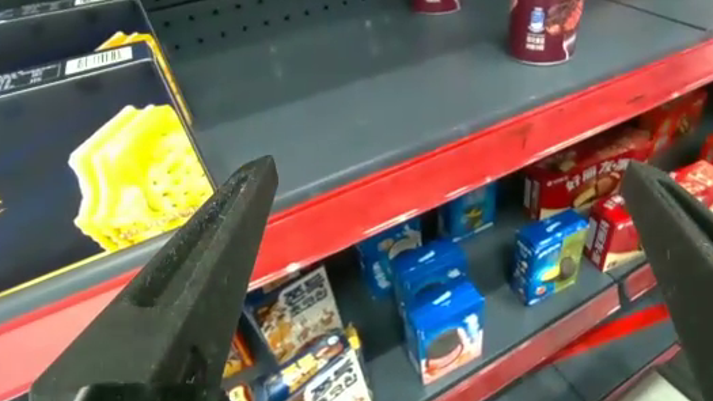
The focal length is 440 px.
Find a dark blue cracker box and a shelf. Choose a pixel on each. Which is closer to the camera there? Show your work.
Dark blue cracker box: at (75, 152), depth ≈ 22.8 cm
Shelf: at (428, 84), depth ≈ 39.8 cm
Compare the depths: 22.8 < 39.8
Closer: dark blue cracker box
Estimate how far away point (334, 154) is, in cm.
32.6
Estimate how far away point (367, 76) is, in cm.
41.8
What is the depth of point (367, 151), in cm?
32.7
